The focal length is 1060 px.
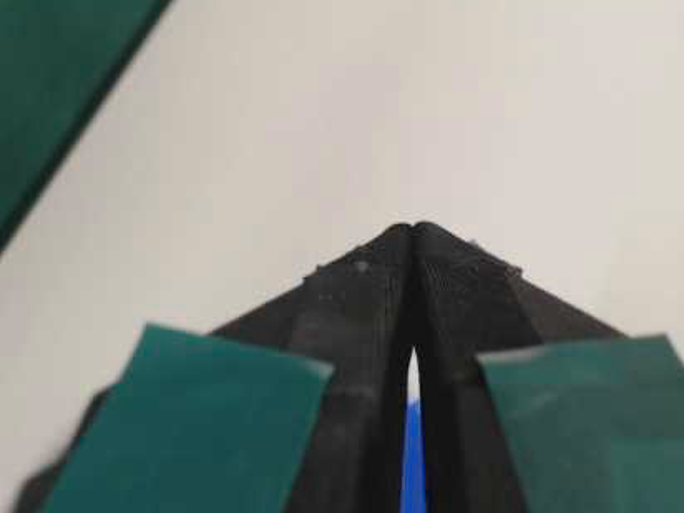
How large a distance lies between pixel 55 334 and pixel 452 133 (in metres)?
0.14

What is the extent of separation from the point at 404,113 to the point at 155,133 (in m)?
0.08

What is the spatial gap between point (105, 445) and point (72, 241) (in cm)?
25.0

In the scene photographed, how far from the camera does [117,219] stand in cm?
31.9

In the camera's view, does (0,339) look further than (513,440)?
Yes

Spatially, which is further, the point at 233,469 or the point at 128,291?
the point at 128,291

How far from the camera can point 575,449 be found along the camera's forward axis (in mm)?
74

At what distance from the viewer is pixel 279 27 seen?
13.87 inches

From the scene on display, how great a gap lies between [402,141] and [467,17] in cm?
5.5

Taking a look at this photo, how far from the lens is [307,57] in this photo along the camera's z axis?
34.7cm

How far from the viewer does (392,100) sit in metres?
0.34

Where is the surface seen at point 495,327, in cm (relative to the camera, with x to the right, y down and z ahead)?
(1.4, 0.7, 10.0)

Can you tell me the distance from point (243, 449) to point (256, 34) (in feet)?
0.95

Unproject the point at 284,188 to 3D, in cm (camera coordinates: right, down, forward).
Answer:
(-1.8, -2.1, 32.5)

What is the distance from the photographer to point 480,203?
326 mm

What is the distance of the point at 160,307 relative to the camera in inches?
12.11

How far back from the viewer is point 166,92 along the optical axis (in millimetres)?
338

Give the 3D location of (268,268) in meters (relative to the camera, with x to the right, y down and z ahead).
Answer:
(-0.022, 0.003, 0.313)

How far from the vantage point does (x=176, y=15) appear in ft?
1.15
